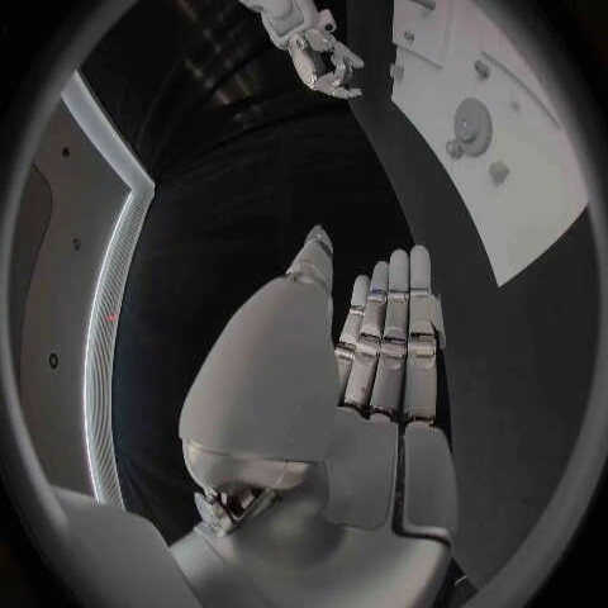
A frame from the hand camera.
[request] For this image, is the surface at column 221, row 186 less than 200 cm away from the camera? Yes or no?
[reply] yes
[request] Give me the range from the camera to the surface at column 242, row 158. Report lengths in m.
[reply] It's about 0.987 m away.
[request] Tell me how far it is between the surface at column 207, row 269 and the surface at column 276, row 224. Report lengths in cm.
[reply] I get 40.1 cm.
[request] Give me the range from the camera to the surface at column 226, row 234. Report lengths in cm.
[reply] 82.4 cm, roughly.
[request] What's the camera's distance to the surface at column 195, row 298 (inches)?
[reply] Looks like 29.8 in.
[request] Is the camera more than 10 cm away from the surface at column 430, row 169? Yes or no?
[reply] yes
